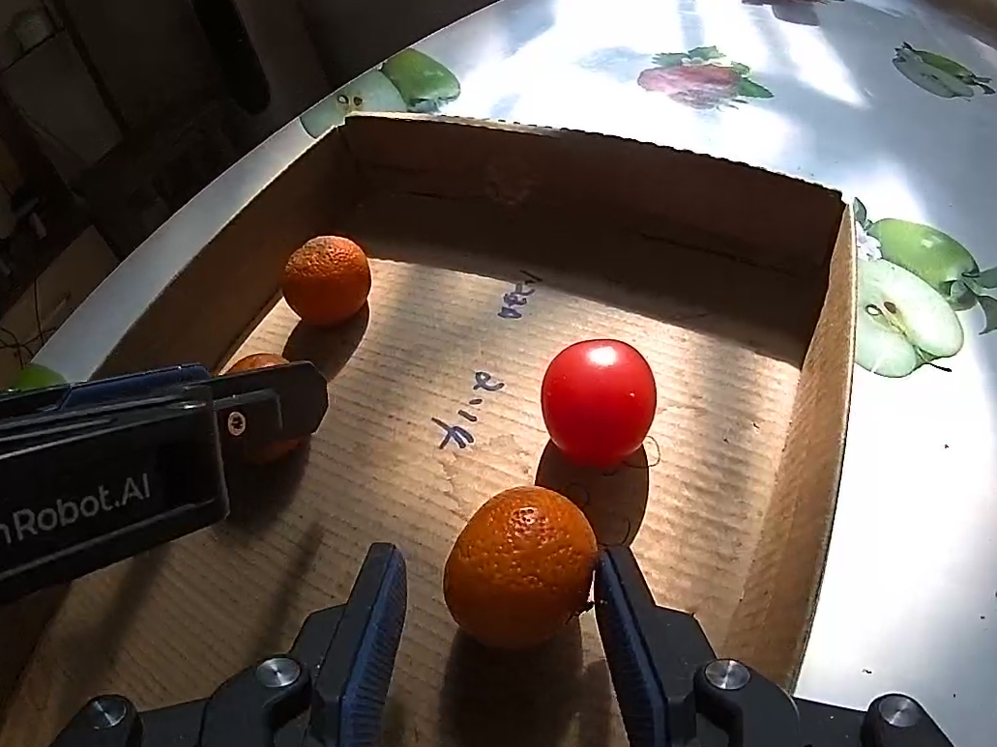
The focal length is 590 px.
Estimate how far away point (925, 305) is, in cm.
17.0
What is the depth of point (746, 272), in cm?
18.6
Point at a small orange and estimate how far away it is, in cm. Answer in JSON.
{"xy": [517, 568], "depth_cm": 11.1}
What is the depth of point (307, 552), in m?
0.156
